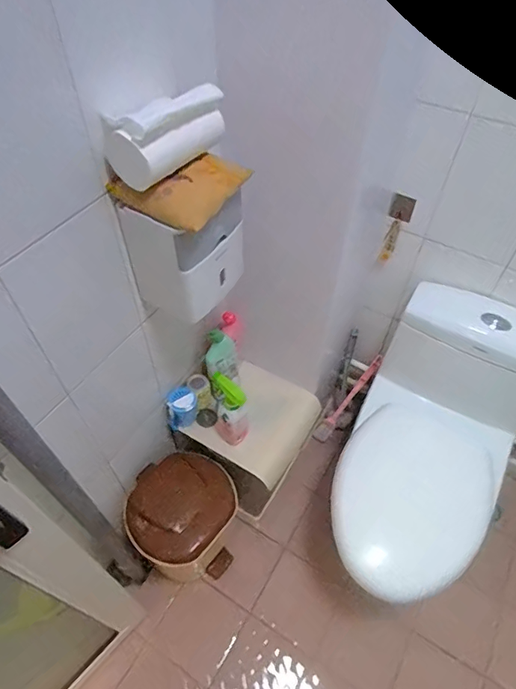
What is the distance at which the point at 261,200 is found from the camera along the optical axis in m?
1.064

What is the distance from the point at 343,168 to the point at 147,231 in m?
0.501

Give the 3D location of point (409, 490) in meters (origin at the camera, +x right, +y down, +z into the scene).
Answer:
(0.376, 0.361, 1.109)

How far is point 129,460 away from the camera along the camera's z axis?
1084 mm

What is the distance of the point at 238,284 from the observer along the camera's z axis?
117.3 cm

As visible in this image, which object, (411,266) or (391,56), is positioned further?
(411,266)

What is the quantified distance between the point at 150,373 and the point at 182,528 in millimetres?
396

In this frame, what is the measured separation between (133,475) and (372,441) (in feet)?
2.014

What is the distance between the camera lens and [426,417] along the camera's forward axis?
3.736 ft

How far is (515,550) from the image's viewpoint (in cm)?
135.0

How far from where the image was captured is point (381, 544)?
107.1 centimetres

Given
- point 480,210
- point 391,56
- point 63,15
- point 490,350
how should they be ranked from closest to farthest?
point 63,15 → point 391,56 → point 480,210 → point 490,350

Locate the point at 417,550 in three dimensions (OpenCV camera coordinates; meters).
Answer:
(0.374, 0.481, 1.047)

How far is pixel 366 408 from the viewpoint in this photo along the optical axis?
121.2 centimetres

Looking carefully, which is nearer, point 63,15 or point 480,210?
point 63,15

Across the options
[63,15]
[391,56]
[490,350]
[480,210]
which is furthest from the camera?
[490,350]

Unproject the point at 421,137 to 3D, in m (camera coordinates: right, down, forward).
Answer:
(0.351, -0.444, 0.960)

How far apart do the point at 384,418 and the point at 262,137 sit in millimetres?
741

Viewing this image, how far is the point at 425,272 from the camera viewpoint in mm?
1168

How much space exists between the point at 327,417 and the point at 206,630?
0.723 m

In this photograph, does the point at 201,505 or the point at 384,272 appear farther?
the point at 384,272

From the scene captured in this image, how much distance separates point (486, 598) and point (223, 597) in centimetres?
74.3

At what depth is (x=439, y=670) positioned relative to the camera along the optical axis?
1166 mm
